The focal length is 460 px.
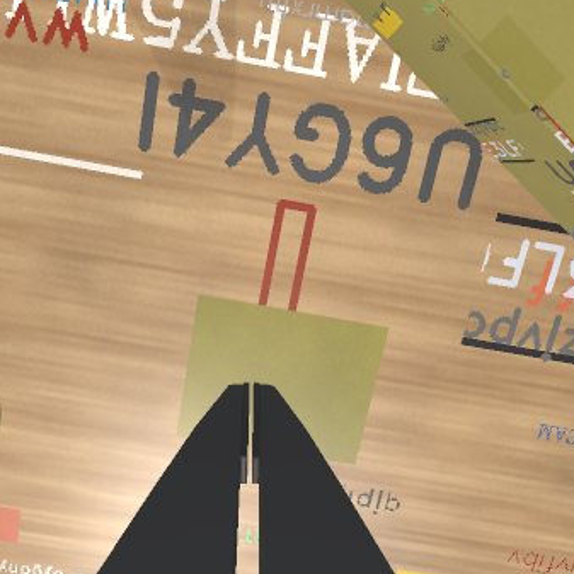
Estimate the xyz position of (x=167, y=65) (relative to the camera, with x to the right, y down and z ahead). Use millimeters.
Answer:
(-34, -63, 126)

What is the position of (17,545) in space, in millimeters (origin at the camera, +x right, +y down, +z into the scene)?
(-96, 91, 162)

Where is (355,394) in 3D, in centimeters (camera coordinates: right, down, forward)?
(2.2, 3.5, 15.5)

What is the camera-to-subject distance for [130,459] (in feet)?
0.512

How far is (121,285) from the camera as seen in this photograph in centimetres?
14.1

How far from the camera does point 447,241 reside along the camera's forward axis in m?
0.144

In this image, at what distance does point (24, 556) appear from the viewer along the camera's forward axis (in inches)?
6.44

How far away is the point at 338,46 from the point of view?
127 mm

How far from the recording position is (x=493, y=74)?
10.1cm

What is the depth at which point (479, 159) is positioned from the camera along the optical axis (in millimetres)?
138

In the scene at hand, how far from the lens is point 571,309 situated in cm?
15.2

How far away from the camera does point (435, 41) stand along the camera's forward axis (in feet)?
0.353
